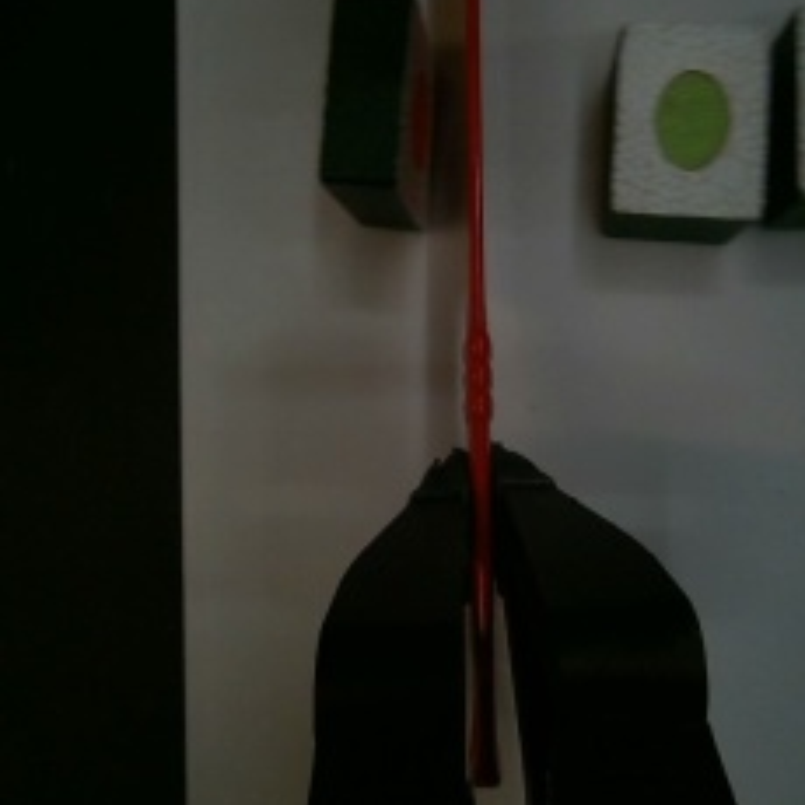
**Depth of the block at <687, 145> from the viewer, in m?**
0.13 meters

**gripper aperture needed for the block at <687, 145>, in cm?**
3 centimeters

